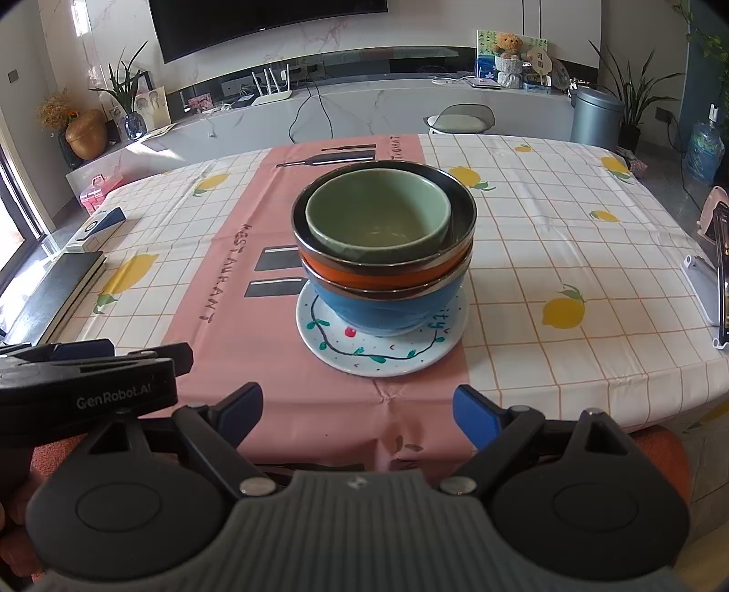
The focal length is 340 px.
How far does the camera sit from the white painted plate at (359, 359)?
25.8 cm

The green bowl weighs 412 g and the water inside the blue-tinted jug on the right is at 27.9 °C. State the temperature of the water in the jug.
27.9 °C

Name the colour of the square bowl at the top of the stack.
The top bowl is round, not square, and it is green.

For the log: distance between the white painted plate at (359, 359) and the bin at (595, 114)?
158.3 cm

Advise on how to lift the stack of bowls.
support it from below, keeping it level

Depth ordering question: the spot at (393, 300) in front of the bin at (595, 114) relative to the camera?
yes

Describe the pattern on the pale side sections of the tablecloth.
grid lines with yellow lemons

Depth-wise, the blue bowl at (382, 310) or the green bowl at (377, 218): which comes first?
the blue bowl

